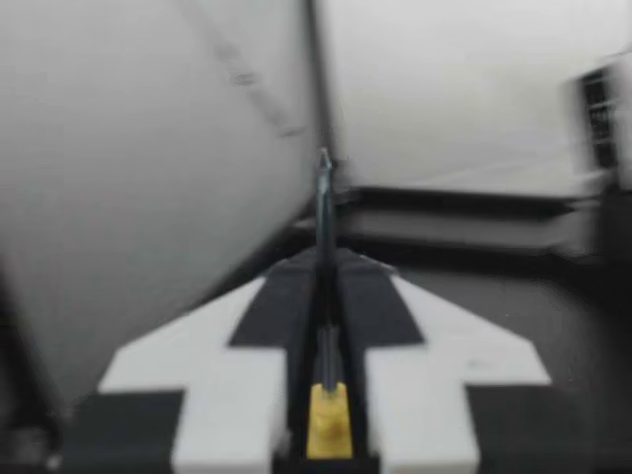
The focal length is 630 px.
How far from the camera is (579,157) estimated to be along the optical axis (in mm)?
877

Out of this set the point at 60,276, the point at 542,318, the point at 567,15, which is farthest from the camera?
the point at 567,15

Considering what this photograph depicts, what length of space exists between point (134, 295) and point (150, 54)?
0.198 metres

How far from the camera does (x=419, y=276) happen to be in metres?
0.675

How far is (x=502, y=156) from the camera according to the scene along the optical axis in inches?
35.16

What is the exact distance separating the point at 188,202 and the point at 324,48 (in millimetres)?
351

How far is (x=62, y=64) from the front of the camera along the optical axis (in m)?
0.424

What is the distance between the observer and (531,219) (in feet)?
2.575

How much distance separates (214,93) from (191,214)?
0.122 m

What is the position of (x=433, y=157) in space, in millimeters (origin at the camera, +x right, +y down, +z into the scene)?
(140, -110, 906)

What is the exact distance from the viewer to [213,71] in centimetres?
60.5

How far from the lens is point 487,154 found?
0.894 metres

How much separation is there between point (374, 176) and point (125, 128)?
0.489 m

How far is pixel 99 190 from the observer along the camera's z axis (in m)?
0.469

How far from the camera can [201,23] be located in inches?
22.73

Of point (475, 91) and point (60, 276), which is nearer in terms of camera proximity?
point (60, 276)

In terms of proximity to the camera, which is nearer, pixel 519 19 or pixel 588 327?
pixel 588 327

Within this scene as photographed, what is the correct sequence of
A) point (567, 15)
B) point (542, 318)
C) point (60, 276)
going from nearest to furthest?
point (60, 276) → point (542, 318) → point (567, 15)

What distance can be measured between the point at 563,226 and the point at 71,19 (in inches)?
21.90

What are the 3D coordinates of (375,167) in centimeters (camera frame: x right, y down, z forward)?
(5.8, -9.7, 92.1)

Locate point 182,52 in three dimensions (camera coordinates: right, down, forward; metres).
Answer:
(-0.134, -0.159, 0.552)

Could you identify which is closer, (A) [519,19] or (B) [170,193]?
(B) [170,193]

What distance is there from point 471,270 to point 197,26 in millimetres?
369
